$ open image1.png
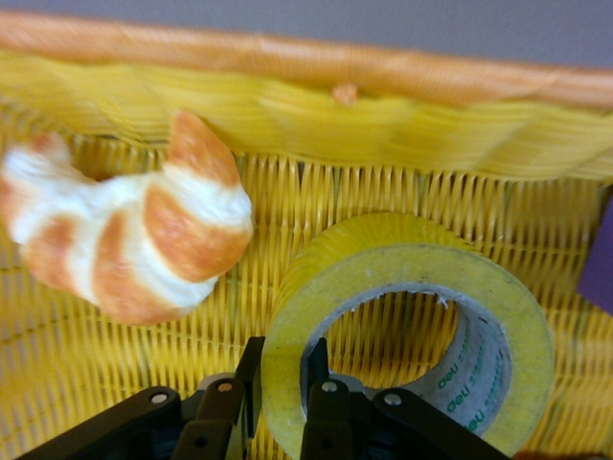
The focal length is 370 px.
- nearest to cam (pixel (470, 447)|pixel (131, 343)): pixel (470, 447)
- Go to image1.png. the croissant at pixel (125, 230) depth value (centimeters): 14
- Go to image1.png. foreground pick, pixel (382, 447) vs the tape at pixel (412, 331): pixel (382, 447)
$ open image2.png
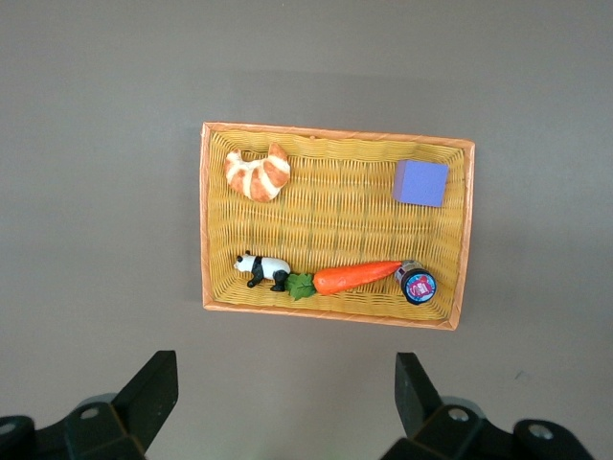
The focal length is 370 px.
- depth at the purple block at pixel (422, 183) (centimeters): 53
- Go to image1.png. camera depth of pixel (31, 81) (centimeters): 13
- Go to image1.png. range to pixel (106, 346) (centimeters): 20
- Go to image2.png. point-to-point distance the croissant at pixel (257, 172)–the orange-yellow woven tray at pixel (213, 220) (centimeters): 10
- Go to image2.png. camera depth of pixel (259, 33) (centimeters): 57
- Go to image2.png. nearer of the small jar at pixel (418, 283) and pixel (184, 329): small jar at pixel (418, 283)
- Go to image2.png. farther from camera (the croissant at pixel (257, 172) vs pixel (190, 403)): pixel (190, 403)
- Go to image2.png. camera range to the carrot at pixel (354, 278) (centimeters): 59
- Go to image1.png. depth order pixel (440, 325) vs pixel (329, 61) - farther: pixel (440, 325)
